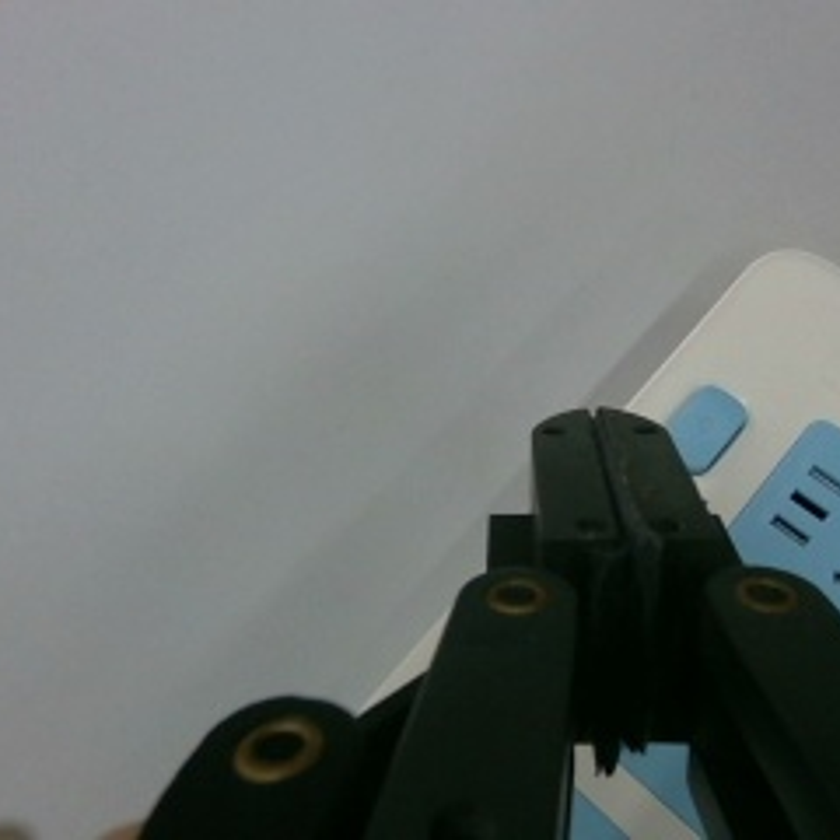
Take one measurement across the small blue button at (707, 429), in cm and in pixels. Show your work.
Physical size ≈ 1.3 cm
Opposite edges: (681, 403), (726, 447)
Size in the image = √((726 − 681)² + (447 − 403)²) = 63 px
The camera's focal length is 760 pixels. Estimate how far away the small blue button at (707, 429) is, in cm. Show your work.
Distance = focal length × physical size ÷ size in the image = 760 × 1.3 ÷ 63 = 15.7 cm
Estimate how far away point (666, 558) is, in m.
0.08
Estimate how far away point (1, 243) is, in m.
0.23
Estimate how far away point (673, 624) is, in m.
0.08
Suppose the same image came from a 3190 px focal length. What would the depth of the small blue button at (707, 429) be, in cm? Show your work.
Distance = focal length × physical size ÷ size in the image = 3190 × 1.3 ÷ 63 = 65.8 cm
